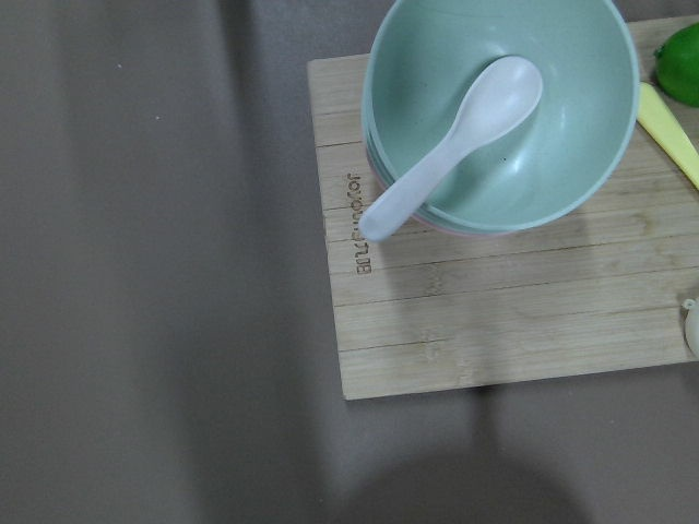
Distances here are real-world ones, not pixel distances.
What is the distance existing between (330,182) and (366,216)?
122mm

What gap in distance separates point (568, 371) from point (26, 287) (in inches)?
15.23

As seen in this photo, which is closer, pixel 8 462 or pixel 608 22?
pixel 608 22

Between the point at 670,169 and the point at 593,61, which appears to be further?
the point at 670,169

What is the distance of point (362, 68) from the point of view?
0.358 m

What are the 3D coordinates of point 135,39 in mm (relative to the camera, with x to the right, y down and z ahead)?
(-159, -163, 373)

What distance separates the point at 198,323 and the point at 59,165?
15.6 cm

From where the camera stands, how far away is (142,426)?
356mm

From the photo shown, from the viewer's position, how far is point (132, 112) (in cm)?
37.0

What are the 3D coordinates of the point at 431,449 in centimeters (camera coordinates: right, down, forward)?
(5.6, 13.1, 34.9)

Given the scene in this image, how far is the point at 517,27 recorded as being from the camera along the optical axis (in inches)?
11.01

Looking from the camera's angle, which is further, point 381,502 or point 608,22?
point 381,502

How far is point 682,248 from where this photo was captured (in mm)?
346

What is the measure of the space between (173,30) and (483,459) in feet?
1.246

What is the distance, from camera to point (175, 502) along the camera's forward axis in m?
0.352

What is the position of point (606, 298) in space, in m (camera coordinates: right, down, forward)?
(0.175, 0.026, 0.345)

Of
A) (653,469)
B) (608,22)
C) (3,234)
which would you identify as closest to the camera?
(608,22)

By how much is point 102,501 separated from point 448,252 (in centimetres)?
29.9

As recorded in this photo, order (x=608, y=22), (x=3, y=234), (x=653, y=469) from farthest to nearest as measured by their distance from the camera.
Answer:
1. (x=3, y=234)
2. (x=653, y=469)
3. (x=608, y=22)

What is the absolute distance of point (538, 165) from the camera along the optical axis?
11.50 inches

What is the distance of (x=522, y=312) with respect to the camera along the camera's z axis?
346mm

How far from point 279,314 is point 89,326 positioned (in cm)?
13.7

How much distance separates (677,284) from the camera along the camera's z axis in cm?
34.4
